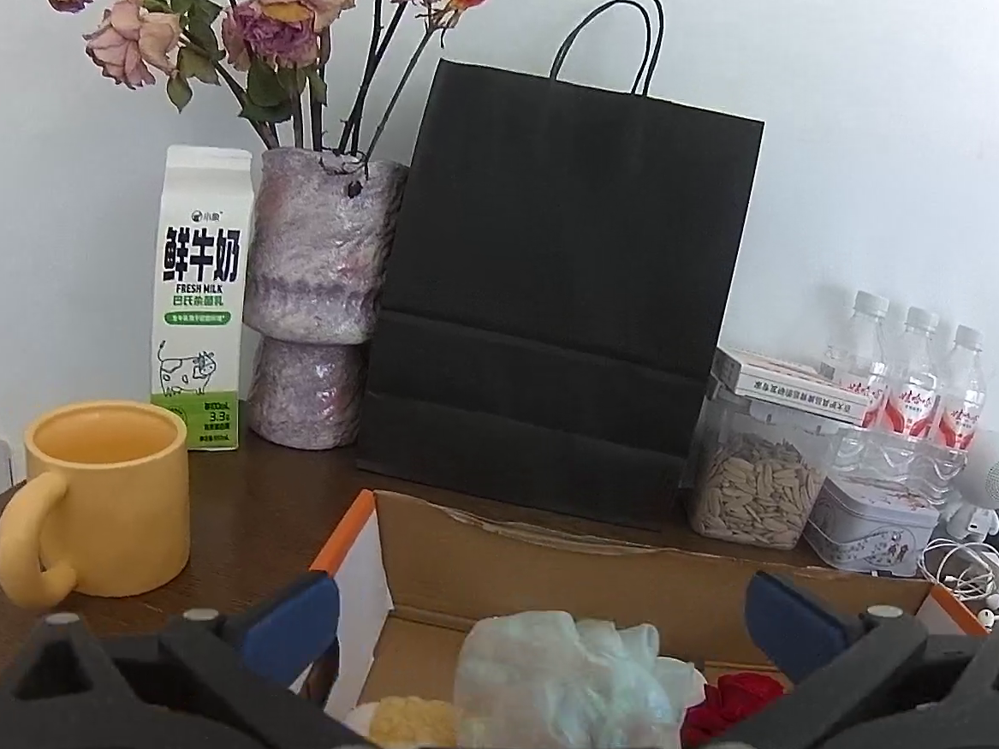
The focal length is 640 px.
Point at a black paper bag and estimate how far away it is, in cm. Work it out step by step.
Position in the image: (559, 291)
Edge pixels: (401, 208), (729, 282)
Span in pixels = sqrt((729 - 401)**2 + (282 - 208)**2) = 336 px
Actual span ~ 24.9 cm
Distance from the camera = focal length * actual span / span in pixels = 640 * 24.9 / 336 = 47.4 cm
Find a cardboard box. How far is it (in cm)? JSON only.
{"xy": [548, 573], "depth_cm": 31.5}
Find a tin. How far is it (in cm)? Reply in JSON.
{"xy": [877, 526], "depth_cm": 47.6}
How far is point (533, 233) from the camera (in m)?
0.455
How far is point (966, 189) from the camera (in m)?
0.521
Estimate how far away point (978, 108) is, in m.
0.495
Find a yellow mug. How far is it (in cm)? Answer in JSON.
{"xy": [106, 496], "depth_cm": 25.1}
